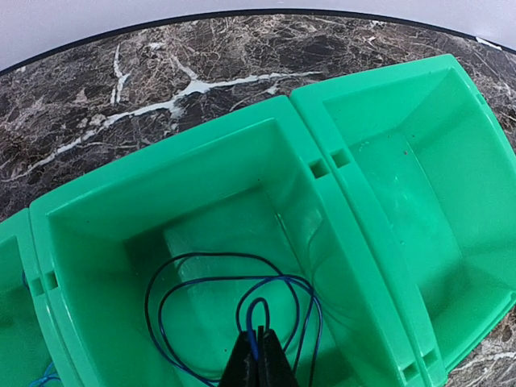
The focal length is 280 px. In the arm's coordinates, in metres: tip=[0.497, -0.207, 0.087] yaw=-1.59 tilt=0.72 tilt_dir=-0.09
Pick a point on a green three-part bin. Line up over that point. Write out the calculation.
Green three-part bin: at (376, 225)
Going straight down, the gripper lands at: (250, 317)
Gap right in the picture ≈ 0.043 m
Gap up in the picture ≈ 0.041 m
Picture right, in the arm's axes = (cos(yaw), sin(yaw)) = (cos(-1.59), sin(-1.59)) = (-0.019, -1.000)
Picture up, in the arm's axes = (-sin(yaw), cos(yaw)) = (1.000, -0.019)
Move = gap right × picture right + gap up × picture up = 0.043 × (-0.019, -1.000) + 0.041 × (1.000, -0.019) = (0.040, -0.044) m
Goal = tip + move = (0.497, -0.207) + (0.040, -0.044) = (0.537, -0.251) m
Length of the move = √(0.040² + (-0.044)²) = 0.059 m
Lined up before the move (within 0.02 m)? 0.059 ≥ 0.02, so no
